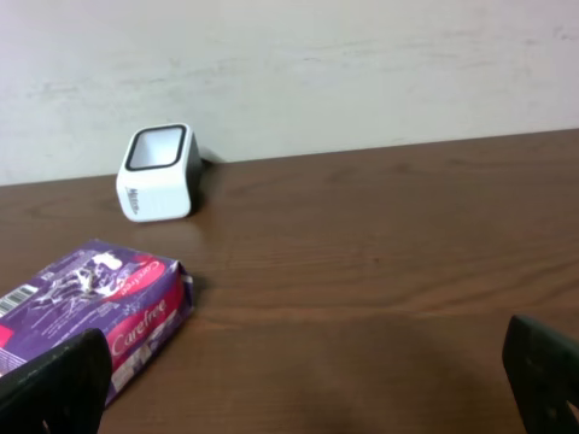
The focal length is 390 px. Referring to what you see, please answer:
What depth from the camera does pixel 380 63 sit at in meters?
0.523

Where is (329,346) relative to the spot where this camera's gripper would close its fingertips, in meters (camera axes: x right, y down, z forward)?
(0.029, 0.064, 0.203)

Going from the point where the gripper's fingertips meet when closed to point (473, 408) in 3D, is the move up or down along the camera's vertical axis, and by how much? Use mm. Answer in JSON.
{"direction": "down", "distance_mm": 85}

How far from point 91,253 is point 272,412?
204 millimetres

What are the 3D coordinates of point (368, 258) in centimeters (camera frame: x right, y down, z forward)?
(7.7, 4.0, 37.9)

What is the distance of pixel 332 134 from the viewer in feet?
1.916

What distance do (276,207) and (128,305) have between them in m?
0.239

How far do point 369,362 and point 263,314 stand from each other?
3.94 inches

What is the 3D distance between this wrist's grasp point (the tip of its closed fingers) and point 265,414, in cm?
19.1

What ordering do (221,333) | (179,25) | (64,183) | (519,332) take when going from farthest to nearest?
(64,183), (179,25), (221,333), (519,332)

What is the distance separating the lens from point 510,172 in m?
0.476

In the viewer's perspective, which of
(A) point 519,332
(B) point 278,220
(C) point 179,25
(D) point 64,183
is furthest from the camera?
(D) point 64,183

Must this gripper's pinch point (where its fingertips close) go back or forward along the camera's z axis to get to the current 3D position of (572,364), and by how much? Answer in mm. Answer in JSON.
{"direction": "back", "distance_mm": 24}

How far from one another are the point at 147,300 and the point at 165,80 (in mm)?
381

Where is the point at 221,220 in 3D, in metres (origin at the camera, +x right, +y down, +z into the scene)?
(-0.082, 0.004, 0.478)

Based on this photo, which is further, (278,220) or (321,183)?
(321,183)

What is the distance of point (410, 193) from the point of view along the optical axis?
0.468 meters

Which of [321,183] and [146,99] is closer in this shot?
[321,183]

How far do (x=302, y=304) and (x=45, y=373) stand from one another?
0.907ft

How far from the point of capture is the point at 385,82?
0.536 metres

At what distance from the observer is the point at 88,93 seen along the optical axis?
57.8 cm

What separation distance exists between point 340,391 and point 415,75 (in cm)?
43.1

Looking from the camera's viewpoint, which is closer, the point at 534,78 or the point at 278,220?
the point at 278,220

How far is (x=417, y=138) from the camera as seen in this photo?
57.6cm

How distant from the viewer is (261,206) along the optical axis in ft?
1.619

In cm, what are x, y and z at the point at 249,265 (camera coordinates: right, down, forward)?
(-4.0, 4.9, 39.6)

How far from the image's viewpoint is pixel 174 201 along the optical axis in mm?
477
